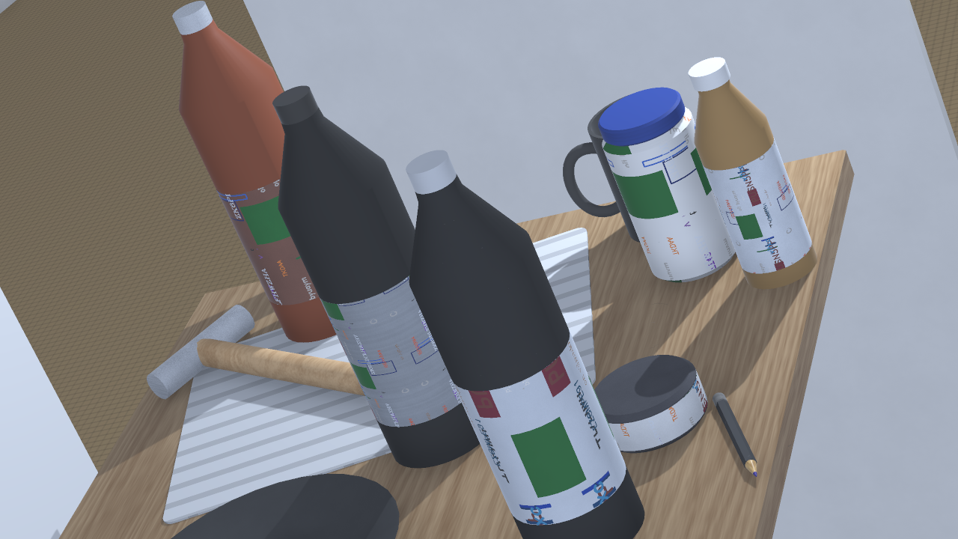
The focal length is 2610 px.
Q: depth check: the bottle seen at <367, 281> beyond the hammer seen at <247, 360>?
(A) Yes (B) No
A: B
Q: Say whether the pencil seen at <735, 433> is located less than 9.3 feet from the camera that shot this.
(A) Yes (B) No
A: A
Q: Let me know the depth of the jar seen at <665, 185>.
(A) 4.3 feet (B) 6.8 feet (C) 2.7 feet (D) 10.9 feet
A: B
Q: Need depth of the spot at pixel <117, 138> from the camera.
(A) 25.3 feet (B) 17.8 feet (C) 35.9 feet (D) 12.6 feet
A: B
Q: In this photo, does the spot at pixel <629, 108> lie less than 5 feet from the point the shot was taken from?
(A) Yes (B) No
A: B
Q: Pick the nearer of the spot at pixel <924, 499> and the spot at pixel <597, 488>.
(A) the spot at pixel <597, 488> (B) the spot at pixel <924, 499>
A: A
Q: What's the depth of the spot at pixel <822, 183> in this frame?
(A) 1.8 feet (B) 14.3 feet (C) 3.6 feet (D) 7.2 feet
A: D
